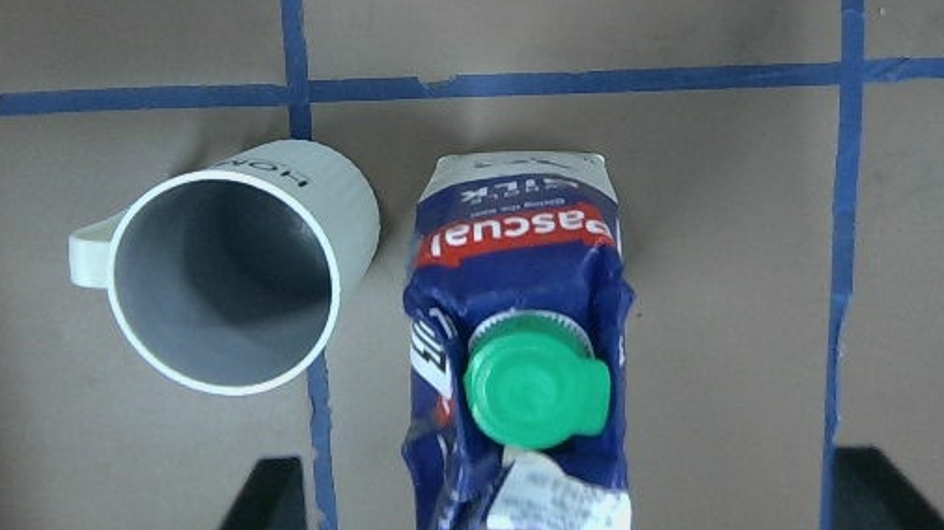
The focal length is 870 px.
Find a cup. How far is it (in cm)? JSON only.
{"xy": [224, 278], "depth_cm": 38.8}
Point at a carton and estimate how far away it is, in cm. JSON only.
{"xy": [519, 361], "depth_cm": 23.3}
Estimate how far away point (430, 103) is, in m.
0.388
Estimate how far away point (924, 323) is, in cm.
39.8
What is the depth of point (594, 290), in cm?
26.0
